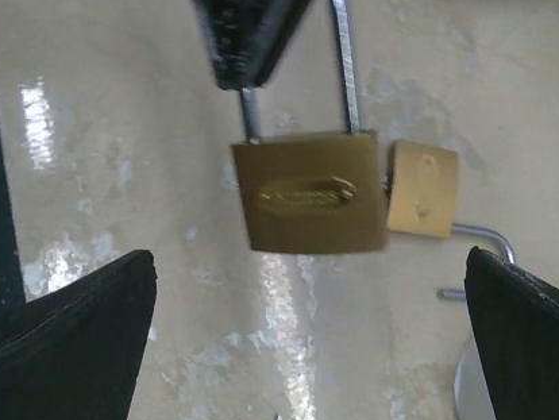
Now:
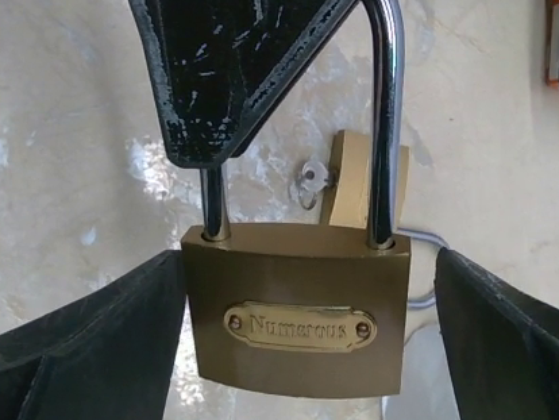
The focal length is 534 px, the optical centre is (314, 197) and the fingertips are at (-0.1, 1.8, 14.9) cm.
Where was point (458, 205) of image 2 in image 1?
[516, 206]
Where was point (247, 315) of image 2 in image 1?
[273, 192]
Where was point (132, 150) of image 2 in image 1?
[223, 166]
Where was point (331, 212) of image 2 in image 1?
[389, 210]
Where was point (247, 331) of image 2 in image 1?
[274, 204]
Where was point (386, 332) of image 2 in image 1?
[364, 196]
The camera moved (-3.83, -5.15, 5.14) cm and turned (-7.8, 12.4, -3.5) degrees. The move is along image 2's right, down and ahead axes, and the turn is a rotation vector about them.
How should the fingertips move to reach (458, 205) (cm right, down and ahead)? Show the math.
Match in image 1: (516, 206)
Lens distortion: small
With the camera's turn undone = (516, 206) rotated by (7.8, -12.4, 3.5) degrees = (394, 143)
Shift in x = 394 − 458 = -64 px
Pixels from centre = 394 − 314 = 80 px
Depth = (focal length × move right − pixels from centre × move ahead) ÷ shift = (534 × (-3.83) − 80 × 5.14) ÷ (-64) = (-2045.22 − 411.2) ÷ (-64) = -2456.42 ÷ (-64) = 38.4 cm
Right of the camera = (x − centre x) × depth ÷ focal length = (458 − 314) × 38.4 ÷ 534 = 10.4 cm
Down from the camera = (y − centre y) × depth ÷ focal length = (205 − 197) × 38.4 ÷ 534 = 0.6 cm
From the fingertips = (right, down, depth) − fingertips = (10.4, 0.6, 38.4) − (-0.1, 1.8, 14.9) = (10.5, -1.2, 23.5) cm
Is that point where the fingertips would close? no
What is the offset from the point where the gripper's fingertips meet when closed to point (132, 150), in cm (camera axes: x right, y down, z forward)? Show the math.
Match in image 1: (223, 166)
Lens distortion: small
With the camera's turn undone = (223, 166) rotated by (7.8, -12.4, 3.5) degrees = (99, 78)
Shift in y = 78 − 150 = -72 px
Pixels from centre = 78 − 197 = -119 px
Depth = (focal length × move down − pixels from centre × move ahead) ÷ shift = (534 × (-5.15) − (-119) × 5.14) ÷ (-72) = (-2750.1 − (-611.66)) ÷ (-72) = -2138.44 ÷ (-72) = 29.7 cm
Right of the camera = (x − centre x) × depth ÷ focal length = (132 − 314) × 29.7 ÷ 534 = -10.1 cm
Down from the camera = (y − centre y) × depth ÷ focal length = (150 − 197) × 29.7 ÷ 534 = -2.6 cm
From the fingertips = (right, down, depth) − fingertips = (-10.1, -2.6, 29.7) − (-0.1, 1.8, 14.9) = (-10.0, -4.4, 14.8) cm
Is that point where the fingertips would close? no
